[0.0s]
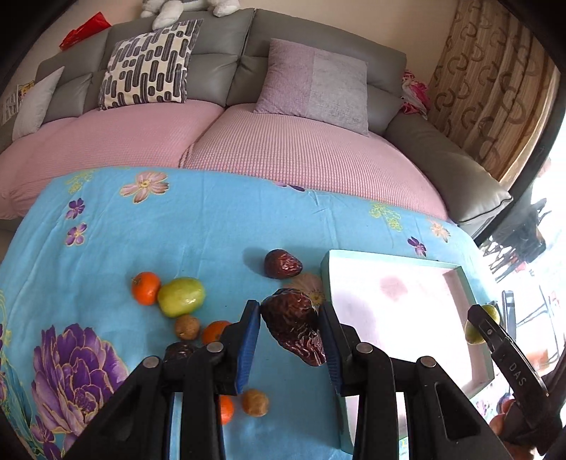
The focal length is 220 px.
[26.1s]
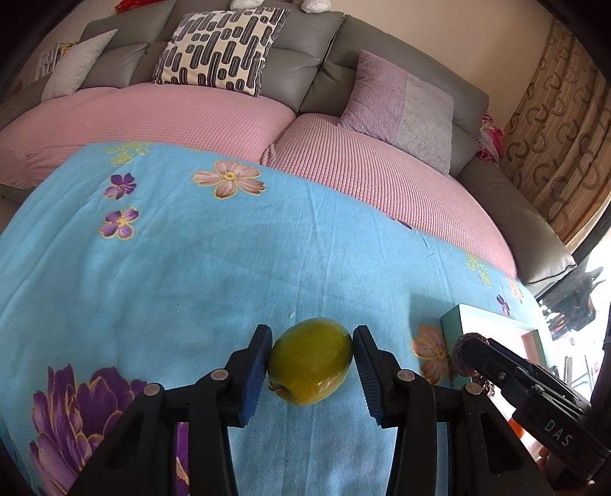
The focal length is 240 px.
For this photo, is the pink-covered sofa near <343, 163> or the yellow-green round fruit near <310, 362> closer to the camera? the yellow-green round fruit
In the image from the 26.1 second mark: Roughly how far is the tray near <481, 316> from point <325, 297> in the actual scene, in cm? 21.4 centimetres
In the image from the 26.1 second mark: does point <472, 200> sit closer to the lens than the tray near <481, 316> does no
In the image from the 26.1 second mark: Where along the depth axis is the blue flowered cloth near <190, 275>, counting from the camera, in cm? 17.0 centimetres
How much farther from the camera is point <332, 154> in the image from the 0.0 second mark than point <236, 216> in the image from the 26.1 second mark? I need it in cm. 26.5 centimetres
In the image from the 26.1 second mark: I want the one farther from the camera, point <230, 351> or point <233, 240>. point <233, 240>
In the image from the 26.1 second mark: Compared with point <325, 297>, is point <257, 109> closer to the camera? no
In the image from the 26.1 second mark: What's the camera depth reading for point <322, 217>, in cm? 26.9 centimetres
